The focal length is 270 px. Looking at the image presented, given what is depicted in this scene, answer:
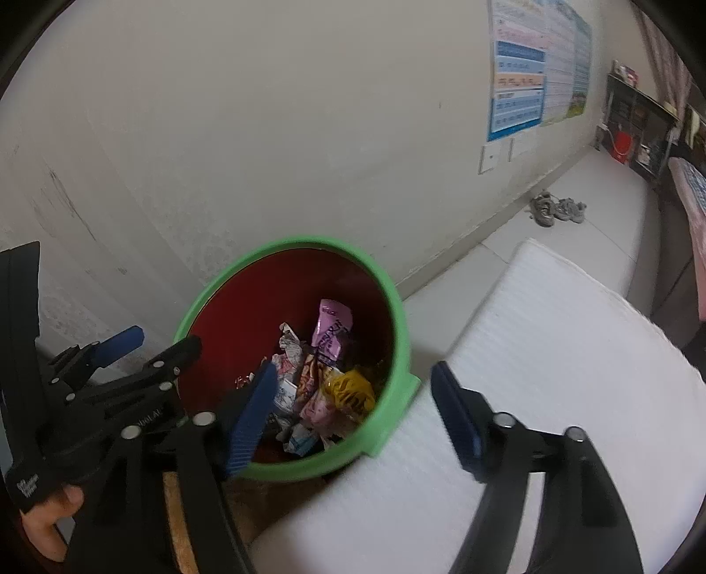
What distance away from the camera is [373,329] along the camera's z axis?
1.015 ft

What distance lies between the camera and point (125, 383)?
0.09 m

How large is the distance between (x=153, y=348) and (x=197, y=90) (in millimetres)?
433

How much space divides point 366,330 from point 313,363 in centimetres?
7.7

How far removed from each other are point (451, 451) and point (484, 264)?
775mm

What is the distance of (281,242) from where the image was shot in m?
0.31

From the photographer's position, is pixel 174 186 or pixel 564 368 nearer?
pixel 564 368

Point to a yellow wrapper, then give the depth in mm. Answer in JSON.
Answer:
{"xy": [351, 388], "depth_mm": 281}

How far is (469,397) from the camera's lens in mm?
89

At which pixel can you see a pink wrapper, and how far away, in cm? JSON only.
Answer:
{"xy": [331, 326], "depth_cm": 32.7}

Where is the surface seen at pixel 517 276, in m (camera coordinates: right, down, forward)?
(0.178, -0.025, 0.253)

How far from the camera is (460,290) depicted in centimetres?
78.7

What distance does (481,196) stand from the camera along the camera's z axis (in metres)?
0.71

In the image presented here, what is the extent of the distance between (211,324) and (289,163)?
0.25m

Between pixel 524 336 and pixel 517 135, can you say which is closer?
pixel 524 336

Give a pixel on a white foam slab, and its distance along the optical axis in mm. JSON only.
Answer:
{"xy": [552, 375], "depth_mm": 191}

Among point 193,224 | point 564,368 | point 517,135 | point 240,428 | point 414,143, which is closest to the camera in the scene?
point 240,428

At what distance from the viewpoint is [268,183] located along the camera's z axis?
1.172ft

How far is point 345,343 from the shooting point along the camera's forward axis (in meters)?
0.32

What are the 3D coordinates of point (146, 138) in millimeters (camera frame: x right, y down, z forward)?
(-244, -191, 208)
